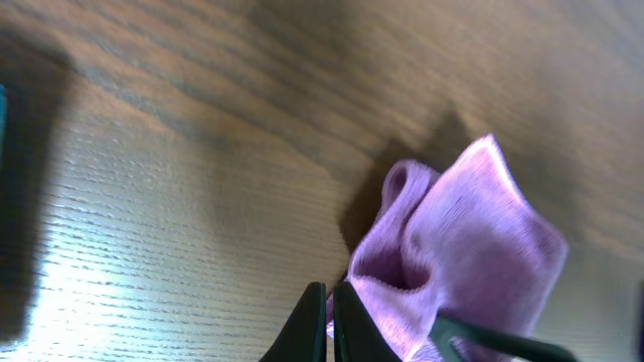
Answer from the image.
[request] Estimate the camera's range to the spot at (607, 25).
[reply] around 30.6 cm
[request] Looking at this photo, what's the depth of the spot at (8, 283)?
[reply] around 13.9 cm
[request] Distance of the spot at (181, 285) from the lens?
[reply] around 16.7 cm
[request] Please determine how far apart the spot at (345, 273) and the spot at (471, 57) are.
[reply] around 17.9 cm
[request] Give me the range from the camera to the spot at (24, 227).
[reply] around 14.0 cm
